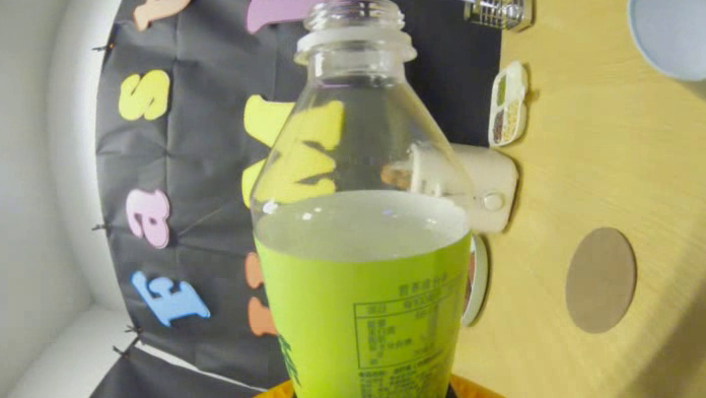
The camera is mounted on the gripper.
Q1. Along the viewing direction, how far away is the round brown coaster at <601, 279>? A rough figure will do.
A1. About 23 cm from the camera.

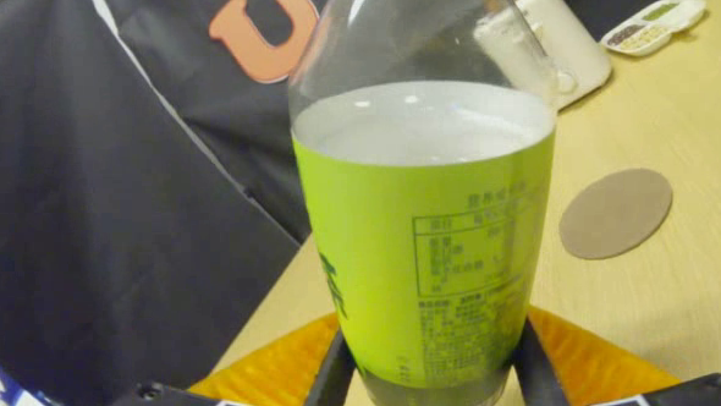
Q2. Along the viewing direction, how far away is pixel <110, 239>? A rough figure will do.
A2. About 81 cm from the camera.

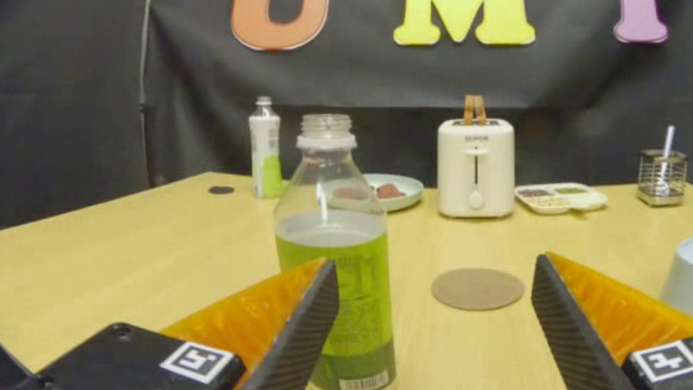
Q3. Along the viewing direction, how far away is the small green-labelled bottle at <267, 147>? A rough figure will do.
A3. About 73 cm from the camera.

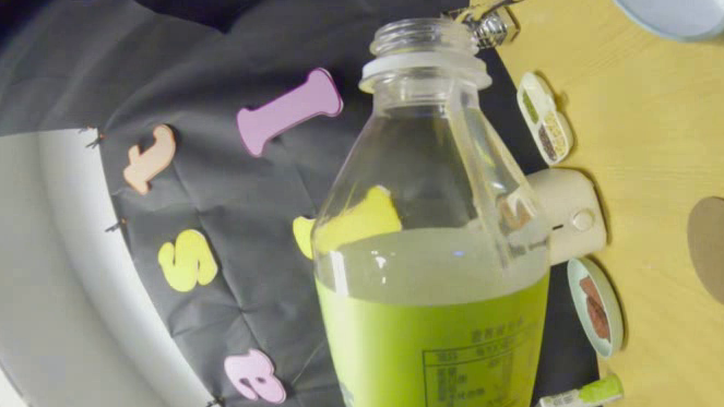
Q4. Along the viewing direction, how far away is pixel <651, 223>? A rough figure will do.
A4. About 33 cm from the camera.

